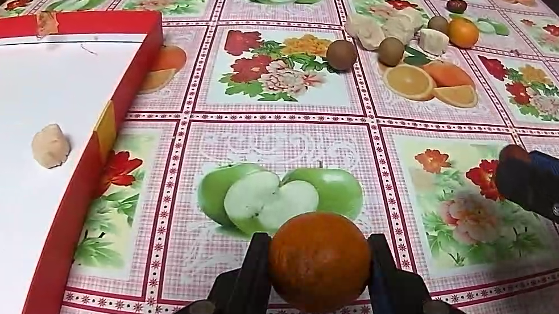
Looking at the orange at 318,254, how wide is it?
Options: 6 cm | 3 cm
Answer:
3 cm
The orange at 318,254 or the round brown fruit at 340,54: which one is farther away from the camera?
Options: the orange | the round brown fruit
Answer:
the round brown fruit
